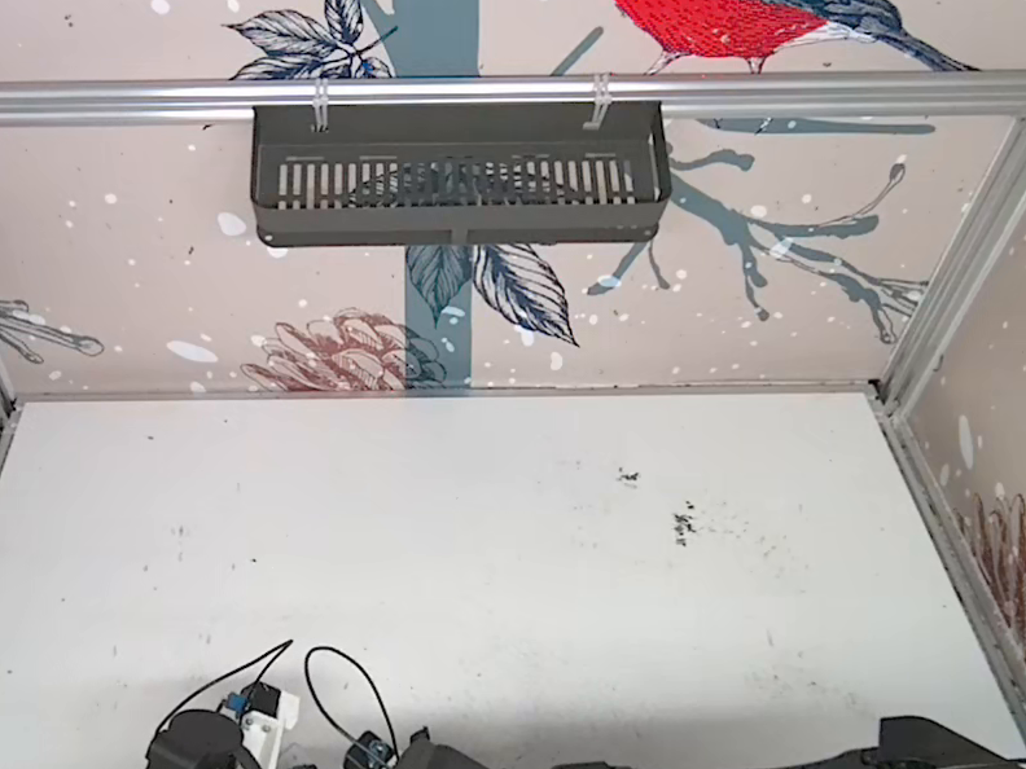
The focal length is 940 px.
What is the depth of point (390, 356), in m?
1.259
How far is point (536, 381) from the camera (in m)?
1.280
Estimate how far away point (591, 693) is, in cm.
97.2
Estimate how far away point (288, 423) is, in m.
1.239
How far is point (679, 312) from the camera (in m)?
1.205
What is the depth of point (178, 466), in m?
1.192
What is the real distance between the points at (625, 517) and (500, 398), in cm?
25.9
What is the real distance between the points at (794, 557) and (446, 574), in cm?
40.0
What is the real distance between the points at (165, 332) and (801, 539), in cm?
83.2
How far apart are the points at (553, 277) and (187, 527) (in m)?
0.544
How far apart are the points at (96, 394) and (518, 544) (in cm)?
62.5
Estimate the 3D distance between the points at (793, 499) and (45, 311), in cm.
95.5
